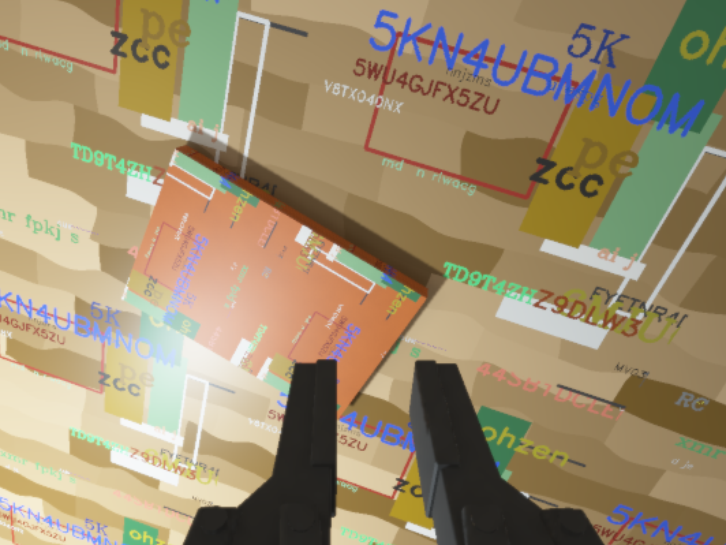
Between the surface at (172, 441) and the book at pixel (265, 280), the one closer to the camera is the book at pixel (265, 280).
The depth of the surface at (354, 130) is 335 mm.
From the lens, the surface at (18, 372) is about 478 mm away.
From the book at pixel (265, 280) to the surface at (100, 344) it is 199 mm.
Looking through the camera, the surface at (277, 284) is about 373 mm away.
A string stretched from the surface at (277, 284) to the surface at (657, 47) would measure 287 mm.
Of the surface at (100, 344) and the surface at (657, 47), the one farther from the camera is the surface at (100, 344).
